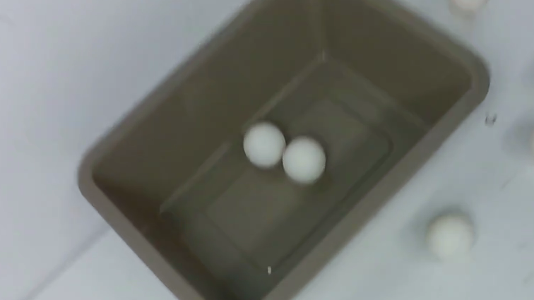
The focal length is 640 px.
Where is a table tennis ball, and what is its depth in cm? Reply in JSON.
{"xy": [304, 155], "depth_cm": 57.3}
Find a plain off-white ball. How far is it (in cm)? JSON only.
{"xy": [449, 233], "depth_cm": 51.9}
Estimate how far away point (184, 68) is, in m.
0.562
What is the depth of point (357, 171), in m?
0.598
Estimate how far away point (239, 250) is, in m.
0.588
